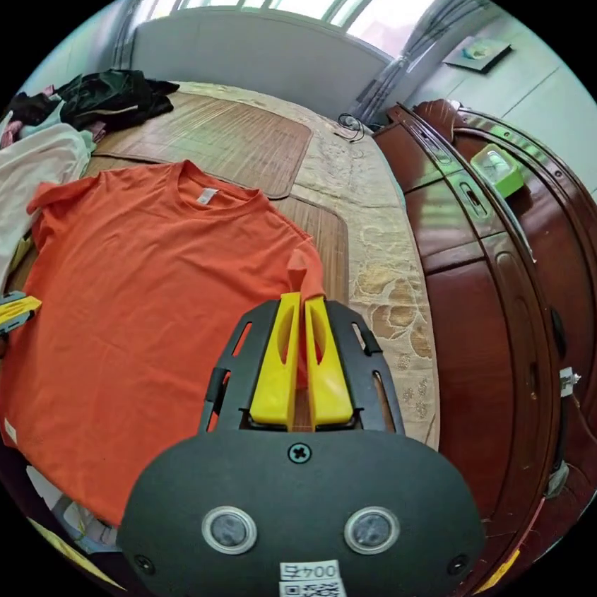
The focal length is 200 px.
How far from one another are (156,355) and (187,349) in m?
0.053

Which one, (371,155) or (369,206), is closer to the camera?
(369,206)

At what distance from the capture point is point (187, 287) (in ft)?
1.037

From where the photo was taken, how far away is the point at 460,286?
381mm

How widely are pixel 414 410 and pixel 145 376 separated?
0.489 m

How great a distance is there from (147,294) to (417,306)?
0.560 metres

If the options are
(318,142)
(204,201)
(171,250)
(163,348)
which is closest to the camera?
(163,348)

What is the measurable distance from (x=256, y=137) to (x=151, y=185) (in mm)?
436

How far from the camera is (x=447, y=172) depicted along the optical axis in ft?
1.623

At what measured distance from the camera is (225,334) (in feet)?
1.032

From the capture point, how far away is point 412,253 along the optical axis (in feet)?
1.564

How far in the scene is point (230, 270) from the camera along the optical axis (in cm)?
35.8

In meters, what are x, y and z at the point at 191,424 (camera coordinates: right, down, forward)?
(-0.167, 0.191, 0.238)

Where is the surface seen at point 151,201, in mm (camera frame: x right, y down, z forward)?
(-328, -218, 336)

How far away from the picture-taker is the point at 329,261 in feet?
1.520

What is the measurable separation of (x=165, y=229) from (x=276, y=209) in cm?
26.2

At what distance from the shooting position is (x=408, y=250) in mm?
483

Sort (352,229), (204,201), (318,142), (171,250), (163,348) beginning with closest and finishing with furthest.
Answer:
(163,348) → (171,250) → (204,201) → (352,229) → (318,142)

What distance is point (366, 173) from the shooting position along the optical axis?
0.675 meters

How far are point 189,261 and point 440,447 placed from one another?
0.638 meters

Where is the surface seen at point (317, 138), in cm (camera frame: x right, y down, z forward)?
(8.1, -74.4, 73.5)

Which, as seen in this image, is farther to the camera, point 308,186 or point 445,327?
point 308,186

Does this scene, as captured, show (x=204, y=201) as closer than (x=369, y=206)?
Yes
